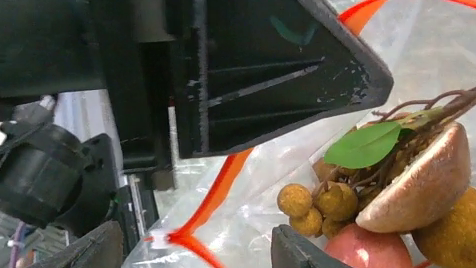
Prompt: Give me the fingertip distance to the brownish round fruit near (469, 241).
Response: The fingertips are 7.2 inches from the brownish round fruit near (469, 241).

